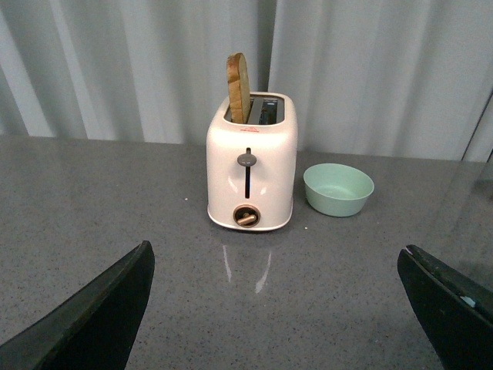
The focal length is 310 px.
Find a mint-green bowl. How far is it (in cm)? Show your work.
Pixel: (340, 189)
Edges: (306, 190), (373, 190)
Span in pixels = 373 - 306 = 67 px
Real span ≈ 11.3 cm
Distance = focal length · real span / span in pixels = 310 · 11.3 / 67 = 52.3 cm
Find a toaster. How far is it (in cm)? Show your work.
Pixel: (250, 154)
Edges: (206, 161), (295, 161)
Span in pixels = 295 - 206 = 89 px
Real span ≈ 12.2 cm
Distance = focal length · real span / span in pixels = 310 · 12.2 / 89 = 42.5 cm
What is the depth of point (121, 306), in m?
0.079
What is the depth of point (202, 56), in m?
0.650
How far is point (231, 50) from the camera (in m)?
0.611
